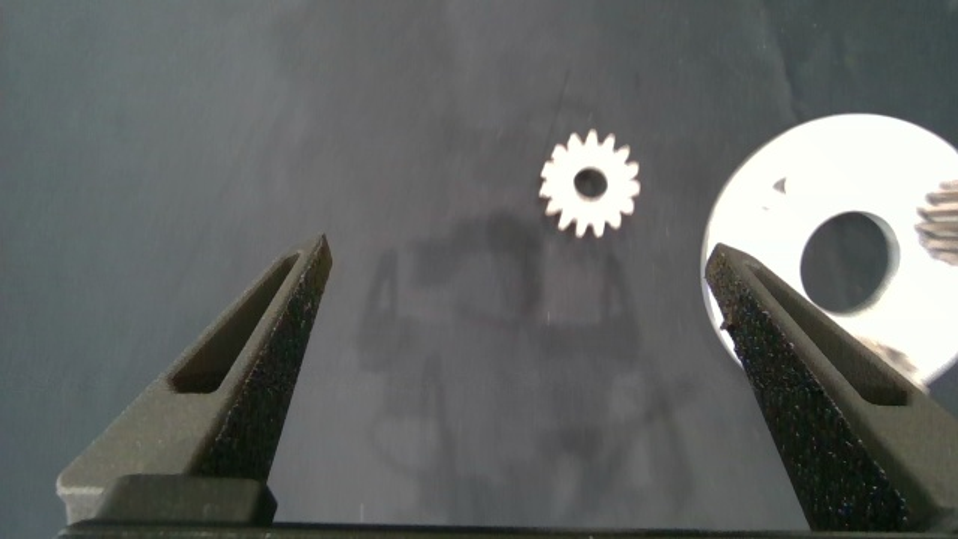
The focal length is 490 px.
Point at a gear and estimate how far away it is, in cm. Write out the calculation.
Location: (590, 184)
Opposite edges: (544, 184), (638, 184)
Size in the image = 638 - 544 = 94 px
Physical size ≈ 4.5 cm
Distance = focal length * physical size / size in the image = 490 * 4.5 / 94 = 23.5 cm
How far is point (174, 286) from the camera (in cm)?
23.2
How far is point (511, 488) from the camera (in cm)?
24.6
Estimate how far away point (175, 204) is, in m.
0.229
